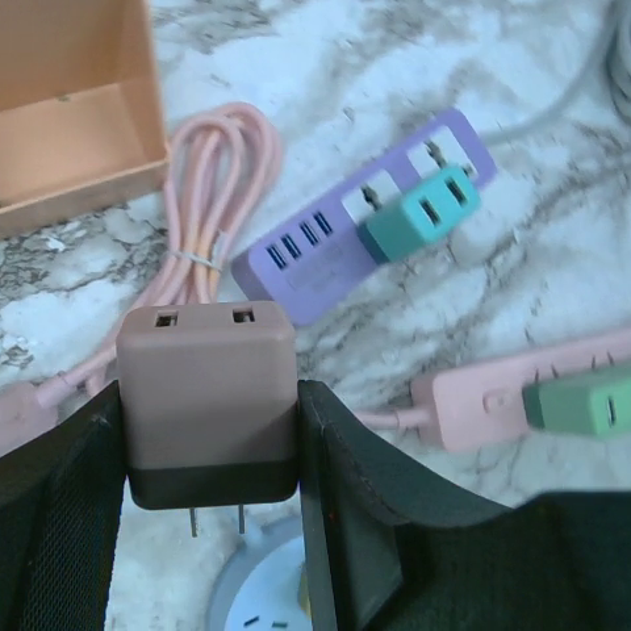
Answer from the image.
With col = int(2 * x / width), which index would the brownish-pink plug adapter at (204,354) get, column 0 or column 1? column 0
To tow the brownish-pink plug adapter further from the centre of the photo, which side of it should the rope be tied to, left or right? left
